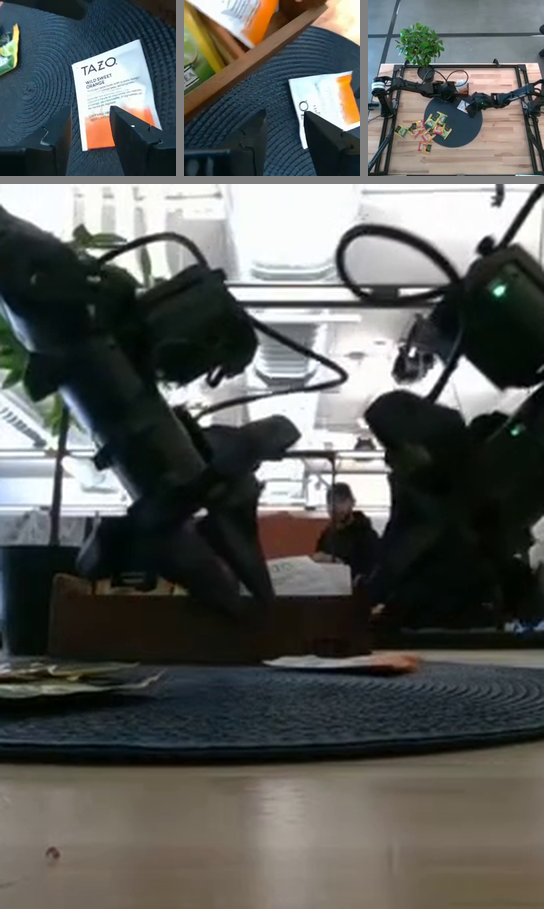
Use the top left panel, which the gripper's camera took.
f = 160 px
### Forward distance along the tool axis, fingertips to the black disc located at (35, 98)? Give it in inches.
approx. 2.6 inches

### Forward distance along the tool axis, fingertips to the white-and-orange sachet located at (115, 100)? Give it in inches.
approx. 1.0 inches

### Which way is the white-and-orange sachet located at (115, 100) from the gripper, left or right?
right

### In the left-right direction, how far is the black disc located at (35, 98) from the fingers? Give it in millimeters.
left: 58 millimeters

